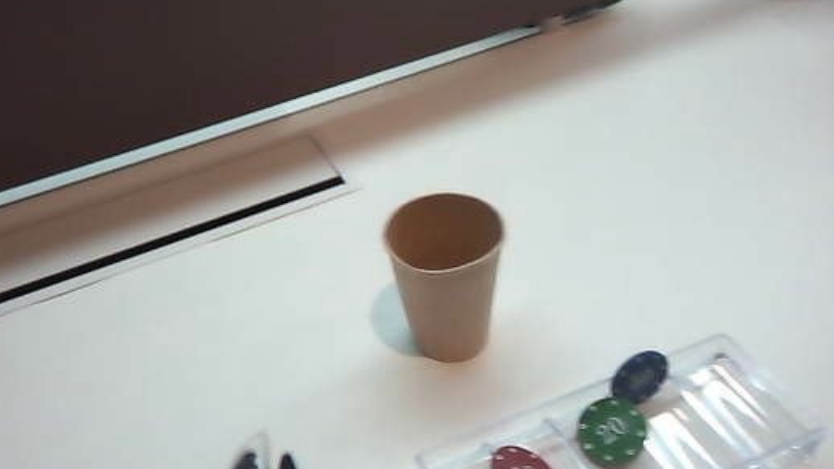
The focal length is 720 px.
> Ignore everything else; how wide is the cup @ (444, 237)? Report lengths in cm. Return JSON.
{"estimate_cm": 5.9}
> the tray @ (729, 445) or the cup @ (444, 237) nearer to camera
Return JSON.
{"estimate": "tray"}
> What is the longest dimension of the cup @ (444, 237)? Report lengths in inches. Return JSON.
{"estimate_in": 4.2}
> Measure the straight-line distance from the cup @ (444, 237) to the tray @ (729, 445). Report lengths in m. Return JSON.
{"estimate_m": 0.199}
